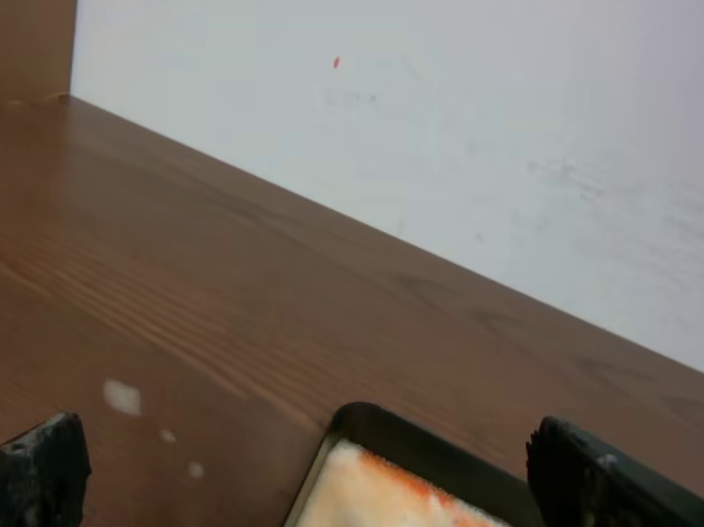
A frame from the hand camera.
From the camera, how far is the spot at (561, 211) (cm)? The spot at (561, 211) sits about 56.5 cm away.
Answer this for the image: the spot at (177, 331) closer to the camera than the white wall near (511, 137)? Yes
Looking at this photo, what's the depth of the spot at (437, 153) (cm)? It's 57.3 cm away.
